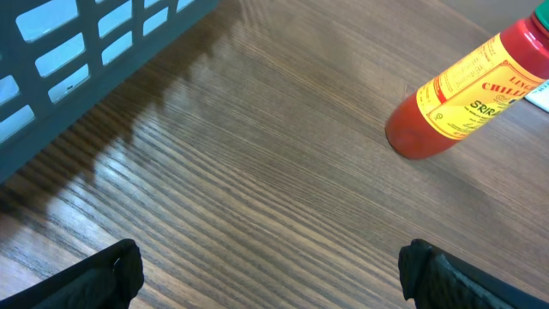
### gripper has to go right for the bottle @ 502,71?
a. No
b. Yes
b. Yes

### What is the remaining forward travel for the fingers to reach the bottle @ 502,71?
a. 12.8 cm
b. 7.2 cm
a. 12.8 cm

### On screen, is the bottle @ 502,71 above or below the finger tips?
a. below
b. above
b. above

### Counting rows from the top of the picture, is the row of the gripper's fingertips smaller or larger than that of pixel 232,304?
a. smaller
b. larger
a. smaller

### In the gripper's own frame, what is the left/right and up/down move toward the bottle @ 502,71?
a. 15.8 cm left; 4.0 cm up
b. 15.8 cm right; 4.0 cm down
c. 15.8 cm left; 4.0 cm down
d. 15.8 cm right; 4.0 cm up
d. 15.8 cm right; 4.0 cm up

